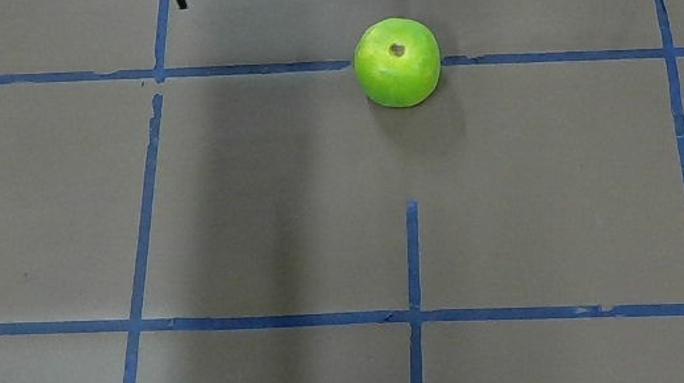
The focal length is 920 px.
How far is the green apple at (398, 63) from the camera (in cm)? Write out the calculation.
Edges: (353, 63), (442, 63)
Physical size ≈ 7.9 cm
Size in pixels = 442 − 353 = 89 px
Distance from the camera = focal length × physical size ÷ size in pixels = 920 × 7.9 ÷ 89 = 81.7 cm
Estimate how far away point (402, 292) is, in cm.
79.4
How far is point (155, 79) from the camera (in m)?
0.89
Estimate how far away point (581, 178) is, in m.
0.83
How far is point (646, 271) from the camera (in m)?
0.79
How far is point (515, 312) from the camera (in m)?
0.78
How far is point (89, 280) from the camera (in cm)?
81.2
